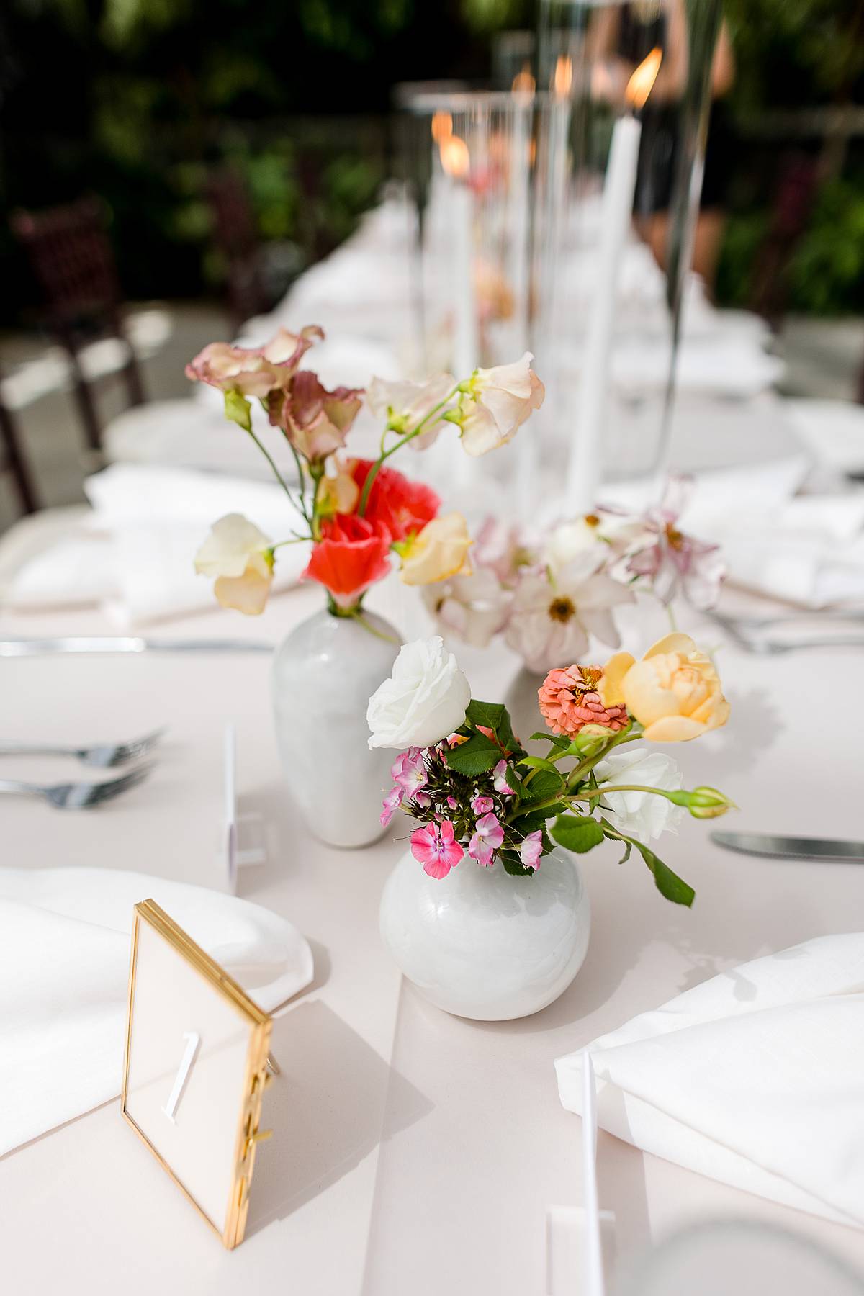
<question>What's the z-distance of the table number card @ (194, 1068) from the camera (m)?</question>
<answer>0.582 meters</answer>
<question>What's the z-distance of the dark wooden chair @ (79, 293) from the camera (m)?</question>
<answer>2.264 meters</answer>
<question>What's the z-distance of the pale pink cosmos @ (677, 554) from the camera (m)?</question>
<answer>0.832 meters</answer>
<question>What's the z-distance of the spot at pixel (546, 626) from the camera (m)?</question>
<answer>0.838 meters</answer>
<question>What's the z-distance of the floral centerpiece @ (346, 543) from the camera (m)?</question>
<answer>0.692 meters</answer>
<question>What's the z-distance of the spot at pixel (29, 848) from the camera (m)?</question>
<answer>0.802 meters</answer>
